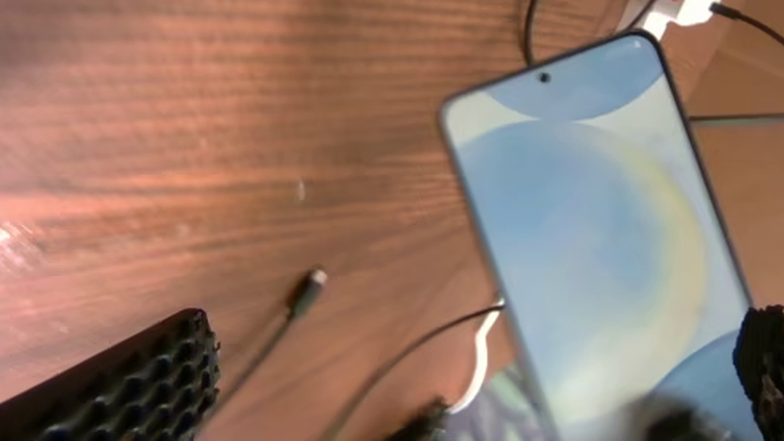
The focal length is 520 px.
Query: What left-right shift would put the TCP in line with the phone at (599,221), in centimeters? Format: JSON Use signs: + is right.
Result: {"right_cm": 4.2}
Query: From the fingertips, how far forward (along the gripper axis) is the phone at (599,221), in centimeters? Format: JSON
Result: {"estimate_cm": 6.6}
